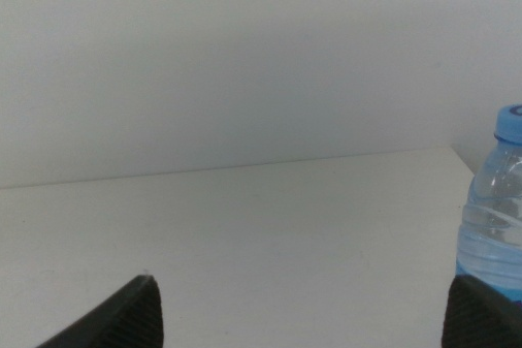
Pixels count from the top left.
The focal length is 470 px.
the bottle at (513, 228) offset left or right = right 13 cm
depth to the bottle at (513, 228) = 27 cm
